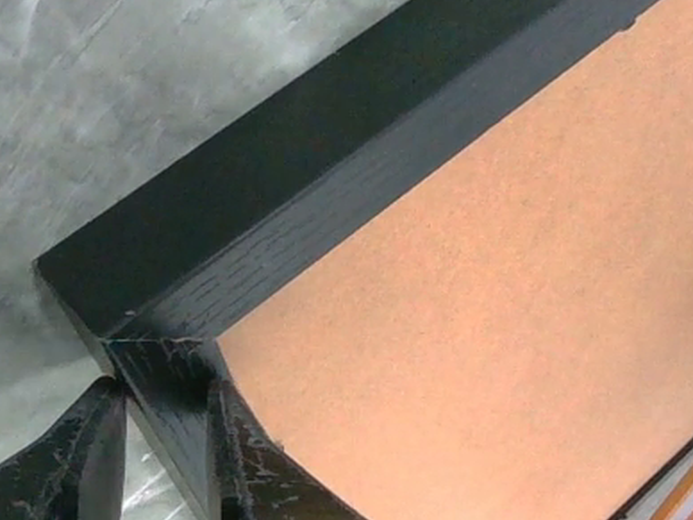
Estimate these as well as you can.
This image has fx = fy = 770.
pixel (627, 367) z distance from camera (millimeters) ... 374
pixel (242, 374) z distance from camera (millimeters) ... 163
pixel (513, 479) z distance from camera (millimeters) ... 352
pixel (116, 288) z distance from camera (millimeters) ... 128
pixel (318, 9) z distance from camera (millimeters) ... 148
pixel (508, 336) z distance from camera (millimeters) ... 259
